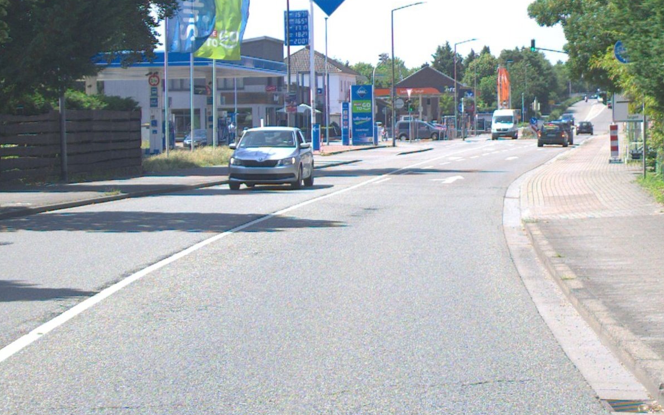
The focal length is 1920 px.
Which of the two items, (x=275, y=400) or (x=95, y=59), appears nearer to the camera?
(x=275, y=400)

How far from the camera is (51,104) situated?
47.5m

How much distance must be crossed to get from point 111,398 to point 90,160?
40366 millimetres

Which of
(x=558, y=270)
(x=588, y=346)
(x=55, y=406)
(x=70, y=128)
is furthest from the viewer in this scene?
(x=70, y=128)

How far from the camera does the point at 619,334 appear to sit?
13.2 m

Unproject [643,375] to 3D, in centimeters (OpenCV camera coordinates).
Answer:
(190, 102, 1171)

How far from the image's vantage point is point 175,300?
629 inches

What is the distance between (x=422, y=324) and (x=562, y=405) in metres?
4.15

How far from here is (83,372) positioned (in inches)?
446

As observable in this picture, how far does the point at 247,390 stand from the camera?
35.0ft

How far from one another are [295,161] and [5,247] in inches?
872

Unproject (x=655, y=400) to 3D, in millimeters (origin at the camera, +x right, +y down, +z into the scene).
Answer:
(1806, 1070, 10707)

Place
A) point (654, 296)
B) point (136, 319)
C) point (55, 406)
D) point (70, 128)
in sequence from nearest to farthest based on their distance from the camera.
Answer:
1. point (55, 406)
2. point (136, 319)
3. point (654, 296)
4. point (70, 128)

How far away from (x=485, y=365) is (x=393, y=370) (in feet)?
2.28

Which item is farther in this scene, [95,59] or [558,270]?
[95,59]

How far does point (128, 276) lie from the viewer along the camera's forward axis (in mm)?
18380

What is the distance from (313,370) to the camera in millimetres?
11532

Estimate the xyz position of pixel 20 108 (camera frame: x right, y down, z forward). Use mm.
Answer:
(-7215, -2281, 44484)

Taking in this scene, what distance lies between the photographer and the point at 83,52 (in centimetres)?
4313

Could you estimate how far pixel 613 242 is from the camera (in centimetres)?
2314

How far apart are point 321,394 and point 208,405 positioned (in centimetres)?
73

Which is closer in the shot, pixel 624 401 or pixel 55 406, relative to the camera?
pixel 55 406

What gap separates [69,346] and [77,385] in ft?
6.33
